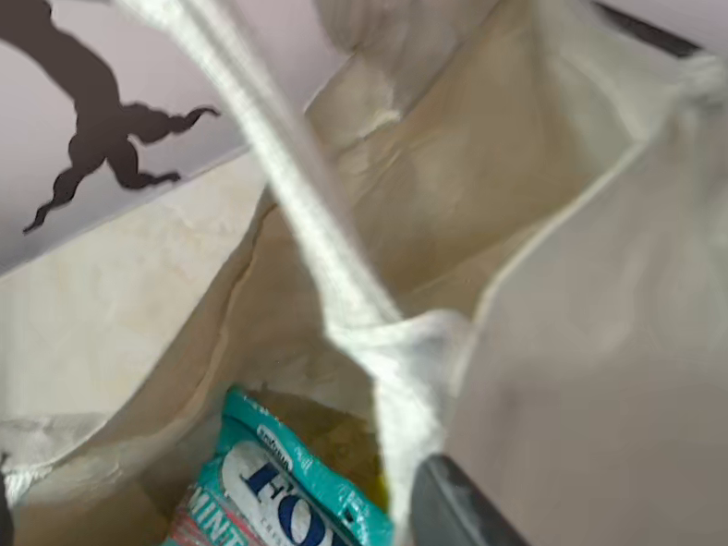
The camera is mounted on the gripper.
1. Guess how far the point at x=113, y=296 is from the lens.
54.3 centimetres
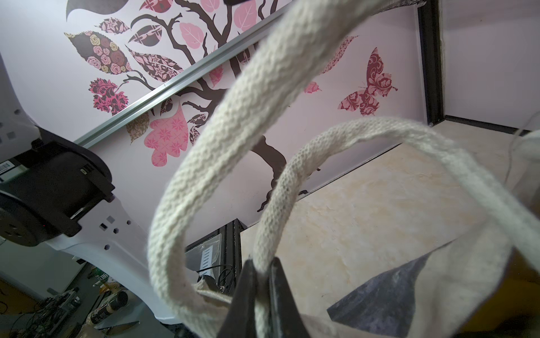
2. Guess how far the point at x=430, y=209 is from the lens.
38.5 centimetres
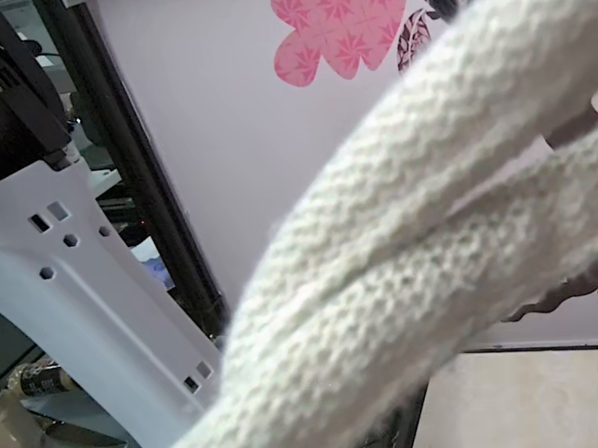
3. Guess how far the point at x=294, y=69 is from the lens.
58.0 centimetres
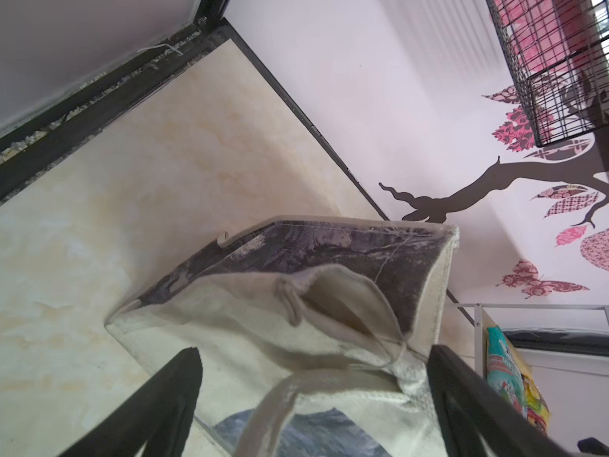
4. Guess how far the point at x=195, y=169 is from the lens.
35.9 centimetres
